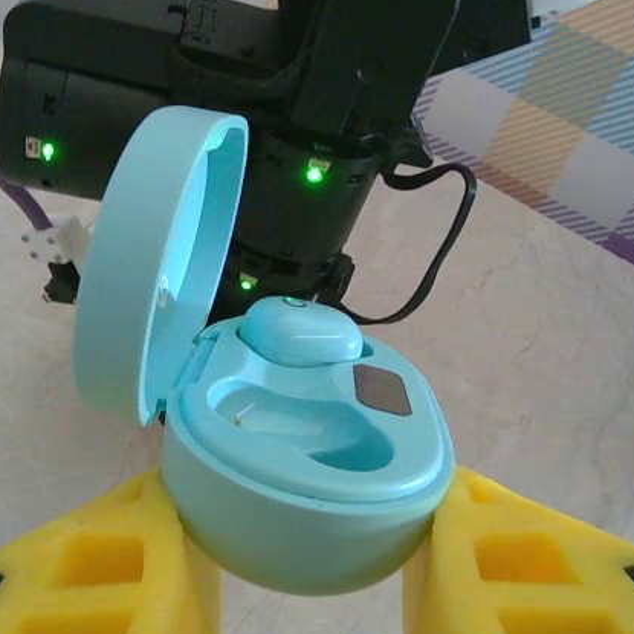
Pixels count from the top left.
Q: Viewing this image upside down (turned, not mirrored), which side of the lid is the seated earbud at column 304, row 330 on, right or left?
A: left
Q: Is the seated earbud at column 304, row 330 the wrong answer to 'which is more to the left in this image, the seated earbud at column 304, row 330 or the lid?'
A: yes
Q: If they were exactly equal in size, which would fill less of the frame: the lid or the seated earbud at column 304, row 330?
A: the seated earbud
